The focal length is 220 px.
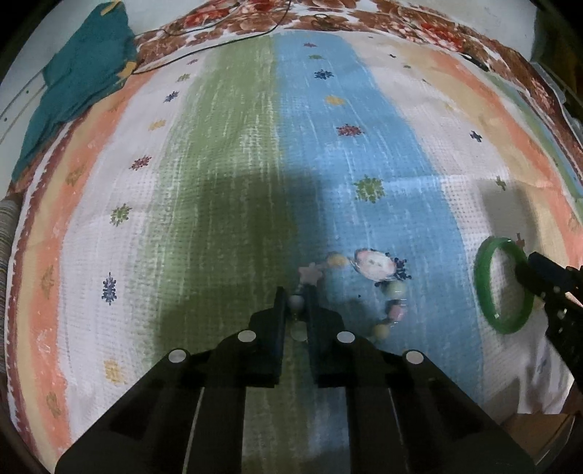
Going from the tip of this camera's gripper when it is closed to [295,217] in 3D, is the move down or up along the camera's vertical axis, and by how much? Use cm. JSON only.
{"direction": "up", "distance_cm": 4.9}

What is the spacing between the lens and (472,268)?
0.373 feet

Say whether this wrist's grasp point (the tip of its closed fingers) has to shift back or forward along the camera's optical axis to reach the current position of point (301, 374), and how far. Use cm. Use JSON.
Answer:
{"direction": "back", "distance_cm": 3.2}

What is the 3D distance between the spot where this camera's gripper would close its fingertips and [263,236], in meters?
0.042

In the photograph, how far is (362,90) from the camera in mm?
190

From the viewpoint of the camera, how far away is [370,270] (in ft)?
0.394

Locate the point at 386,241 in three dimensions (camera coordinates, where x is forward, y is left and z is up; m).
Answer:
(0.126, -0.054, -0.001)

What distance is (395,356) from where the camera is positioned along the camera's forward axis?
69 mm

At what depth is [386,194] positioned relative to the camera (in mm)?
138

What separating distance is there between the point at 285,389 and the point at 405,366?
0.207 ft

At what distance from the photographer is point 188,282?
4.65 inches

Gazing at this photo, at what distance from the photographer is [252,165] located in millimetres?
152

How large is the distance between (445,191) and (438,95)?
0.169 m

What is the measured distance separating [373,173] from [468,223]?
0.264 feet

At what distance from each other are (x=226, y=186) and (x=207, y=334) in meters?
0.096

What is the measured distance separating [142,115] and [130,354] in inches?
10.19

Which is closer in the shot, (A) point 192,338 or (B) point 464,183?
(A) point 192,338

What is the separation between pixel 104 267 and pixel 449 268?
237 millimetres

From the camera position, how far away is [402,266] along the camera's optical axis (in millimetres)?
119

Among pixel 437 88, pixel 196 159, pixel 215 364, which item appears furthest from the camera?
pixel 437 88

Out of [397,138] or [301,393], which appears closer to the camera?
[301,393]

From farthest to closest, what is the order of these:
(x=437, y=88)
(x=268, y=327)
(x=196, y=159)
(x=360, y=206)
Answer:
(x=437, y=88), (x=196, y=159), (x=360, y=206), (x=268, y=327)

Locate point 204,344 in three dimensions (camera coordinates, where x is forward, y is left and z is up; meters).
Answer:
(0.104, 0.048, -0.056)

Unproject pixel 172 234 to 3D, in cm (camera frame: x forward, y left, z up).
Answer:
(13.1, 8.0, 0.4)

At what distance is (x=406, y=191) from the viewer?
13.8 centimetres

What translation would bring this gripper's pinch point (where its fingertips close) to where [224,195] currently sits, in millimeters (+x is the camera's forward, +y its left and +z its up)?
(12, 47, 65)

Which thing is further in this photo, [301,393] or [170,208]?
[170,208]
